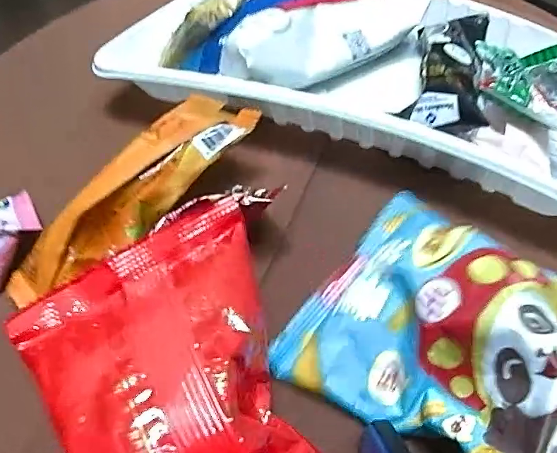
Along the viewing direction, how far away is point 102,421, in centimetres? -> 6.8 cm.
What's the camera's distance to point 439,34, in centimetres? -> 19.9 cm.
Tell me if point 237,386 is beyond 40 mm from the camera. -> Yes.
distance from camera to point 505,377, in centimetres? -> 9.1 cm.
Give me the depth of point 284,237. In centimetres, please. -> 15.6 cm.
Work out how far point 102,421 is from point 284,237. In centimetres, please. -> 9.9 cm.
